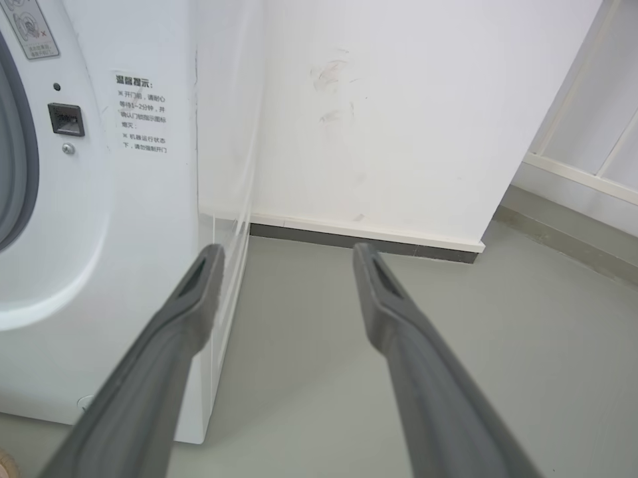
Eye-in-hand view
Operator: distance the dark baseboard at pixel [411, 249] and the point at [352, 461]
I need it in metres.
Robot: 0.625 m.
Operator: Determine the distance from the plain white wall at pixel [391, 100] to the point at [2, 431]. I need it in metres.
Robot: 0.953 m.
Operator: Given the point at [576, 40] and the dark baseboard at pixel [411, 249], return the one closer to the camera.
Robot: The point at [576, 40].
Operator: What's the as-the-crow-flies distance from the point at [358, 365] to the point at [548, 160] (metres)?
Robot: 1.210 m.
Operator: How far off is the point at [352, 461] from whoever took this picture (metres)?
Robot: 0.515 m.
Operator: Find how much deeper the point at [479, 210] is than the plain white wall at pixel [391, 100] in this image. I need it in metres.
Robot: 0.167 m.
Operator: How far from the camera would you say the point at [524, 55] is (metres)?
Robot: 0.744 m.
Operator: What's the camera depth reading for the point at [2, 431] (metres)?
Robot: 0.420 m.
